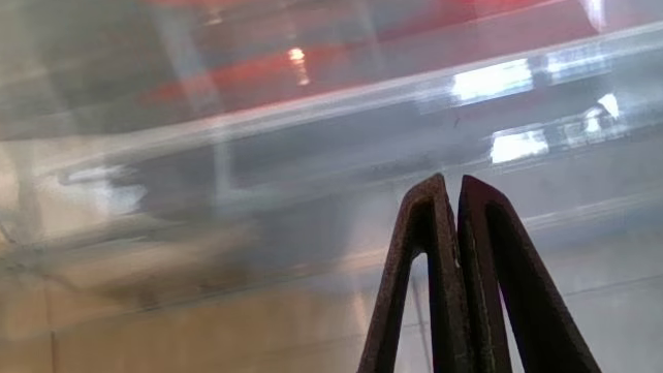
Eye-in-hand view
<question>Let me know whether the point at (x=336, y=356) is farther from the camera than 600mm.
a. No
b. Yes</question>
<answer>b.</answer>
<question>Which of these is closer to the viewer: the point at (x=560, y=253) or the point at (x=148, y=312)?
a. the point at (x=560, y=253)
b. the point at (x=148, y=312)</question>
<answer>a.</answer>
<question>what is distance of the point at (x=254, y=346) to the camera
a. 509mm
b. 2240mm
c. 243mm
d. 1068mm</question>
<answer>d.</answer>
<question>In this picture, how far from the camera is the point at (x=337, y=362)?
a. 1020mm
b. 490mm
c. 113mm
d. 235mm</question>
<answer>a.</answer>
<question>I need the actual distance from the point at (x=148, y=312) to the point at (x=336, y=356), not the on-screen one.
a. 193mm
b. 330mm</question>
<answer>b.</answer>
